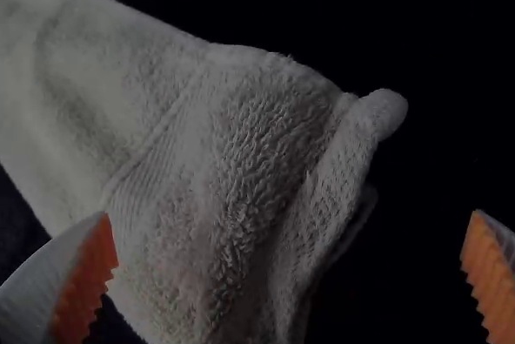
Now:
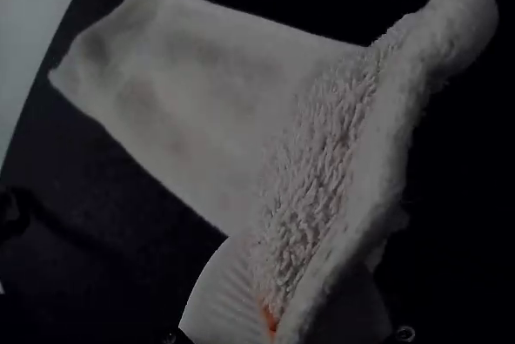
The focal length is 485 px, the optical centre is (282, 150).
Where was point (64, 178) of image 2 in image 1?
out of view
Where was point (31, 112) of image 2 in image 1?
out of view
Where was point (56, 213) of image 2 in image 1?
out of view
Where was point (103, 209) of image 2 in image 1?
out of view
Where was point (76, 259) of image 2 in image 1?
out of view
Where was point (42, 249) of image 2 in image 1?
out of view
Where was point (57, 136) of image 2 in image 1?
out of view
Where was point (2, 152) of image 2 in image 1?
out of view
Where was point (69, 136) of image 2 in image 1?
out of view
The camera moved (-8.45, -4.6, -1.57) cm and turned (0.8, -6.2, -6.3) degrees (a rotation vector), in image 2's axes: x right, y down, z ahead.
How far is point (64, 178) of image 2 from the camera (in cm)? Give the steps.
Same point in image 1: out of view, so can't triangulate
Estimated depth ≈ 40.3 cm
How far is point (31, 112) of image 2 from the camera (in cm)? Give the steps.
Same point in image 1: out of view, so can't triangulate
Estimated depth ≈ 48.8 cm
